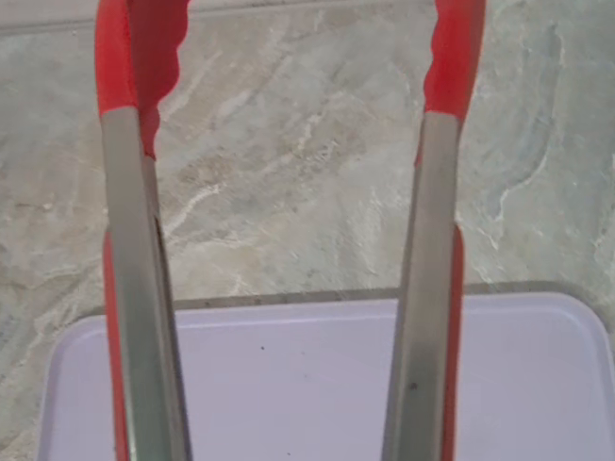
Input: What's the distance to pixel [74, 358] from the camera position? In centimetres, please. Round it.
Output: Around 45 cm.
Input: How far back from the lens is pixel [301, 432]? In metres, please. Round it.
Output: It's about 0.41 m away.
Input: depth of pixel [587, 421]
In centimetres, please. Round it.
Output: 39 cm, roughly.
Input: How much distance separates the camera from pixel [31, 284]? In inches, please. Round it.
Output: 19 in, roughly.
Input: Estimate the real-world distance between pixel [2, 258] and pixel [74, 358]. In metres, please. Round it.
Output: Just about 0.11 m.
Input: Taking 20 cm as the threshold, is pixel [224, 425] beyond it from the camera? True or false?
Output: True
